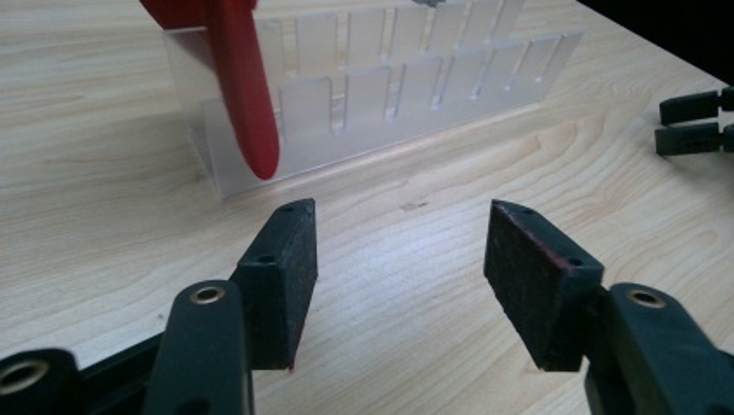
From the camera, how far is pixel (570, 315), in millimetres? Roughly is fine. Digits only.

76

Depth of pixel (438, 108) from the viewer, in millimetres? Roughly is fine. Digits only.

313

Depth to pixel (210, 267), please. (Unit: millimetres) Roughly is fine. Digits only.

220

Figure out whether pixel (61, 272) or pixel (165, 377) is nearer the camera.

pixel (165, 377)

In this image, is pixel (565, 274) over 58 mm away from the camera? (Y/N)

Y

Give me the depth of pixel (309, 194). (Unit: millimetres) Roughly is fine. Digits only.

271

